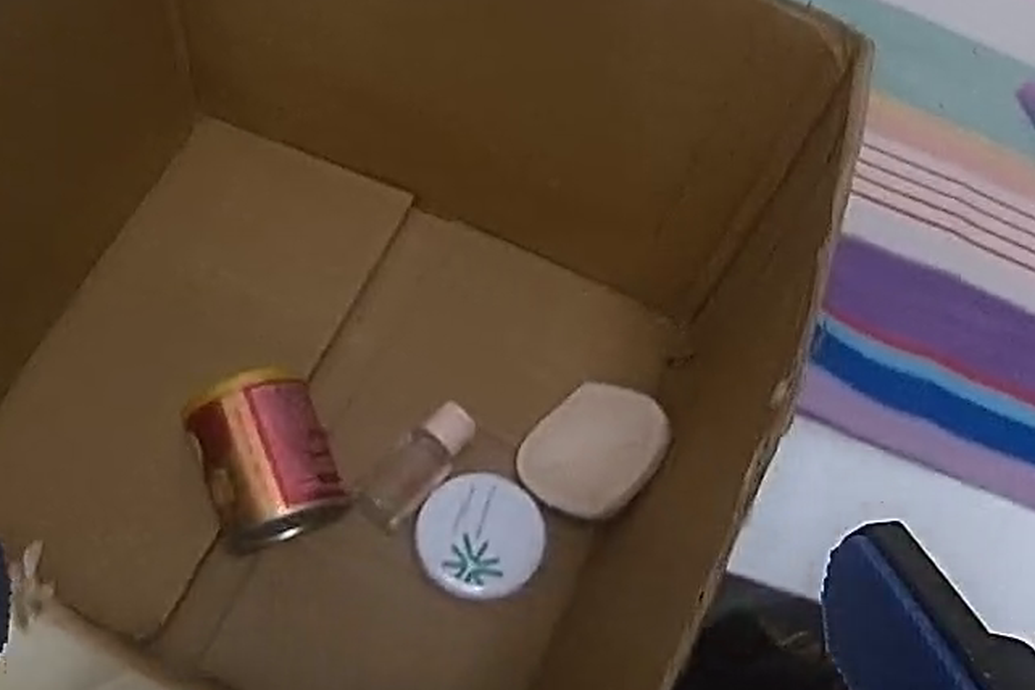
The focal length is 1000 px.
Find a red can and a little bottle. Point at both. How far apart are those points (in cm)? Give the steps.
Red can: pixel (261, 444), depth ≈ 39.2 cm
Little bottle: pixel (387, 495), depth ≈ 42.4 cm
Gap in the image plane ≈ 5.8 cm
Depth gap = 42.4 − 39.2 = 3.2 cm
Distance = √(gap in the image plane² + depth gap²) = √(5.8² + 3.2²) = 6.6 cm
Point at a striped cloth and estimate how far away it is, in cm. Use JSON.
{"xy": [1032, 328], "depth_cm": 44.9}
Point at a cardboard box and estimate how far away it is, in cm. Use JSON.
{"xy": [379, 124], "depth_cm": 48.2}
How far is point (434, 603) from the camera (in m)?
0.41
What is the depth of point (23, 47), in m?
0.37
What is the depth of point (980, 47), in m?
0.56
